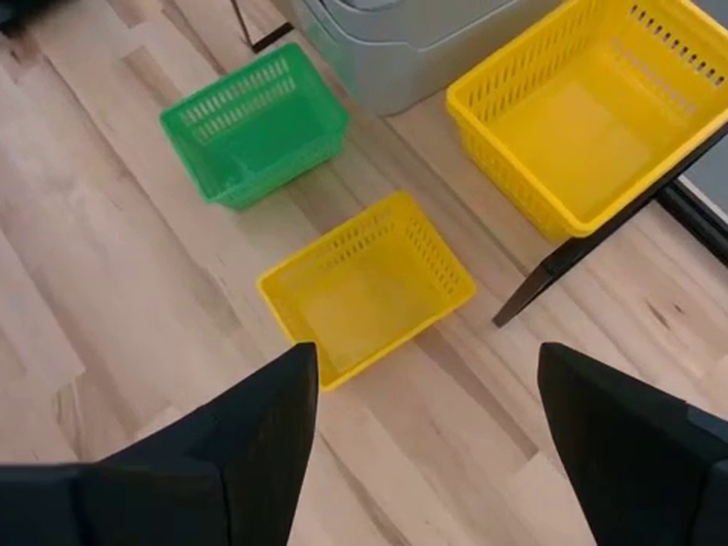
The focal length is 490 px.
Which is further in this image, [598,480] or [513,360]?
[513,360]

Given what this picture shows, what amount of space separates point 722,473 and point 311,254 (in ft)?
1.29

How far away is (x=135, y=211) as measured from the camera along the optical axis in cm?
51.7

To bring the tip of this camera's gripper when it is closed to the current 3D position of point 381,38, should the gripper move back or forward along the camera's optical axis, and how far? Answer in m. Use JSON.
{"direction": "forward", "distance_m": 0.189}

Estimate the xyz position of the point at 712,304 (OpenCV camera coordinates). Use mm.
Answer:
(325, 29, 439)

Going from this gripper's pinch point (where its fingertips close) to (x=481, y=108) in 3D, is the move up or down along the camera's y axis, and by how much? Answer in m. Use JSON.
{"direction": "up", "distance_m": 0.126}

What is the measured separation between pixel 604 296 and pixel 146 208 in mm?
463

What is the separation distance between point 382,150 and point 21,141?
1.300 ft

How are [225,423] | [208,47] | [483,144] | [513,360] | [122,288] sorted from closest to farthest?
[225,423] → [483,144] → [513,360] → [122,288] → [208,47]

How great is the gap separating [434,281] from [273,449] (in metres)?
0.40

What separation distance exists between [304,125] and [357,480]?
35.4cm

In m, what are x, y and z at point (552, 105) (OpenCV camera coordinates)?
(0.133, -0.117, 0.338)

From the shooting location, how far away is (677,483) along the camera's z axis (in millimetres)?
61

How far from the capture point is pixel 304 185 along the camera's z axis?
0.51 m

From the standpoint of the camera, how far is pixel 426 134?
0.34m

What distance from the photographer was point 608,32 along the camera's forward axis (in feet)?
1.10

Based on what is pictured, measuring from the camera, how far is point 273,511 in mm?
77

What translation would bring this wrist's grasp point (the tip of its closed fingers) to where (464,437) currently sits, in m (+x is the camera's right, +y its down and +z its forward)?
(0.073, 0.125, 0.316)

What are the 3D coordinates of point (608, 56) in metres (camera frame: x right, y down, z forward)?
(0.176, -0.155, 0.344)

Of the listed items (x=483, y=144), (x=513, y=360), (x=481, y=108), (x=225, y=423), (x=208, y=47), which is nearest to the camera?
(x=225, y=423)

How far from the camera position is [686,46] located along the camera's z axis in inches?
11.92

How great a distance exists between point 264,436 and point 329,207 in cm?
43.7

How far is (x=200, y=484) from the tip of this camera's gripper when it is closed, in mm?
64

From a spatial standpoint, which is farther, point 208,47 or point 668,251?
point 208,47

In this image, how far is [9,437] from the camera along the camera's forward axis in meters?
0.46

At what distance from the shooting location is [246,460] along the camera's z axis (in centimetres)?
6.5

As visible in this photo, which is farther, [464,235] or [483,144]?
[464,235]
